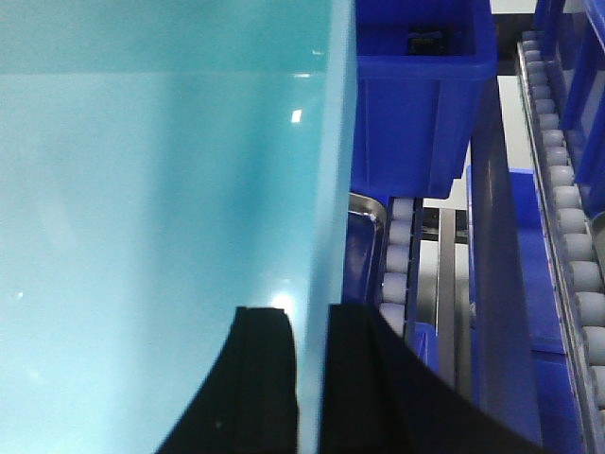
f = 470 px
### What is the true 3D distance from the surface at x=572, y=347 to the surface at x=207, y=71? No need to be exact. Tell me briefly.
Best guess: 39 centimeters.

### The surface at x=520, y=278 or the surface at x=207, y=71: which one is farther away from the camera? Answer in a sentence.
It's the surface at x=520, y=278.

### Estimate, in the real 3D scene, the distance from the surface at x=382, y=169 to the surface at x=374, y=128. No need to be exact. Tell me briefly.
Somewhere around 6 centimeters.

